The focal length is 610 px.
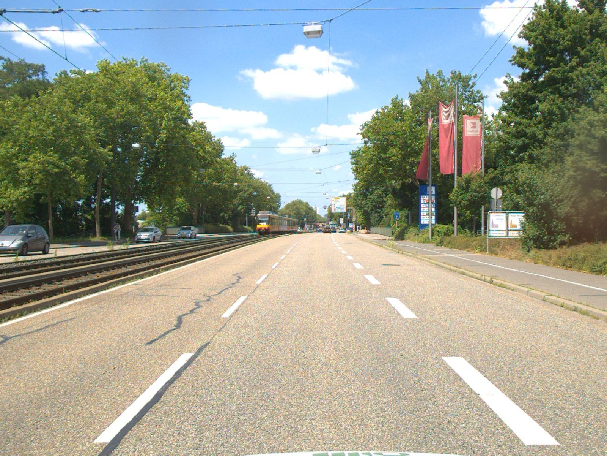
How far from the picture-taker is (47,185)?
51.1 meters

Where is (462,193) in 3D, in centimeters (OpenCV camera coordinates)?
(881, -182, 3365)

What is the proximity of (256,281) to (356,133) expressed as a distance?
44.0 m

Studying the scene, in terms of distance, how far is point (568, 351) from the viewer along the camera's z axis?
7.45 meters

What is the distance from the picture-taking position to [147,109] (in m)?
62.0

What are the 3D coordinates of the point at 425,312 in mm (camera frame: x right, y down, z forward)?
(2130, 1413, 10647)

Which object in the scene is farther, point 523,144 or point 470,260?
point 523,144

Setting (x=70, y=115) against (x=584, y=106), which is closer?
(x=584, y=106)

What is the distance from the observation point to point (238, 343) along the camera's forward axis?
7911 millimetres

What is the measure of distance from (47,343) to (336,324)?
4.02m

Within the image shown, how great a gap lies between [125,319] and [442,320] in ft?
16.7

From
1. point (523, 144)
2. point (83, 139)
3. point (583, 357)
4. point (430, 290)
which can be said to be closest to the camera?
point (583, 357)

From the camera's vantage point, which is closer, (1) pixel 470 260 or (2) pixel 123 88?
(1) pixel 470 260

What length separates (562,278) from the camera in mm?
15834

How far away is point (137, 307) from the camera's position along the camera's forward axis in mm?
11304

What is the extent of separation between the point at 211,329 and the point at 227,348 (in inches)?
55.7

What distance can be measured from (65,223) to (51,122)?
2008 centimetres

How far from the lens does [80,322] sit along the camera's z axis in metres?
9.60

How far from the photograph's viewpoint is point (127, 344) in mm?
7856

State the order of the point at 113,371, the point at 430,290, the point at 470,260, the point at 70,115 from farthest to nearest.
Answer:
1. the point at 70,115
2. the point at 470,260
3. the point at 430,290
4. the point at 113,371

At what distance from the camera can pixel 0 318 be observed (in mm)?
9538

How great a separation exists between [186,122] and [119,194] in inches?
441

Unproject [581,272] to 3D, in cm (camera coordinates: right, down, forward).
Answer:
(792, 120, 1717)
